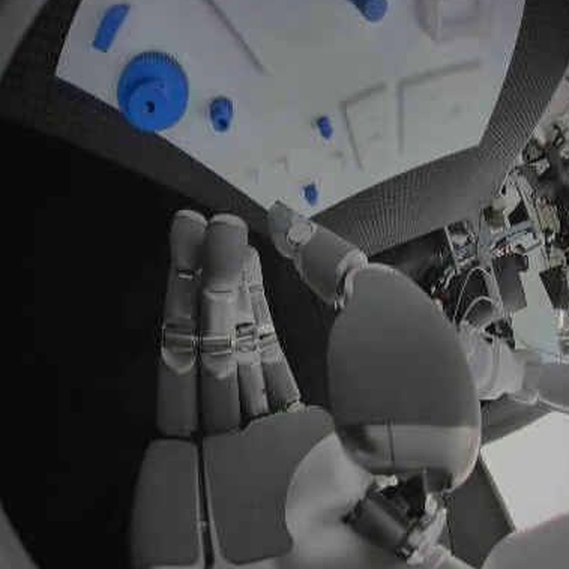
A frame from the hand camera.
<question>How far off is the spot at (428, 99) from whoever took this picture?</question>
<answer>About 15.9 cm from the camera.</answer>
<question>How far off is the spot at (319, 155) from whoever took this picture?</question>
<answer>About 24.4 cm from the camera.</answer>
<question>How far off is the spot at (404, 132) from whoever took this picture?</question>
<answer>About 20.9 cm from the camera.</answer>
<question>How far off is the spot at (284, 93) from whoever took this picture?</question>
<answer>About 16.1 cm from the camera.</answer>
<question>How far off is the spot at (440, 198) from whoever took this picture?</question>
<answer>About 38.6 cm from the camera.</answer>
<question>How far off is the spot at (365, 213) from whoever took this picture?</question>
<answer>About 41.8 cm from the camera.</answer>
